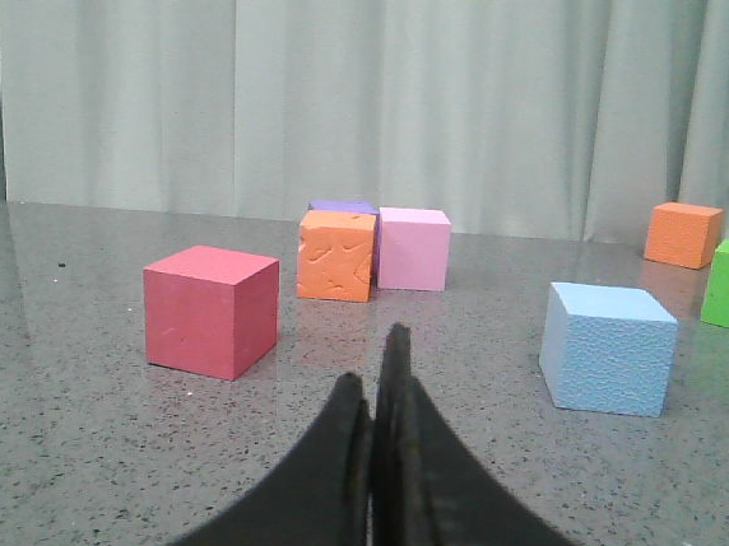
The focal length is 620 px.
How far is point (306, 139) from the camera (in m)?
0.76
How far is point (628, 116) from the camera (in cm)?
73.5
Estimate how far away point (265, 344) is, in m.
0.41
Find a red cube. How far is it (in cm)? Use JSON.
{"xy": [212, 298], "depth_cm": 35.7}
